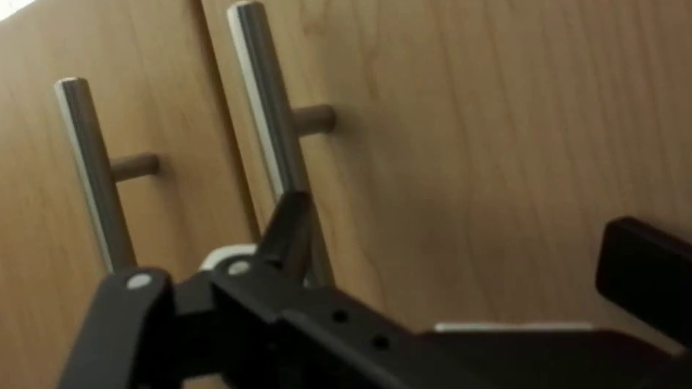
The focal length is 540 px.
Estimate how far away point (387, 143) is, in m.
0.174
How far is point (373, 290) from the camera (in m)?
0.186
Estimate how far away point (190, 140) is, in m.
0.216
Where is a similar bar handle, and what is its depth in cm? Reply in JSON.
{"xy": [93, 176], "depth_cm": 20.3}
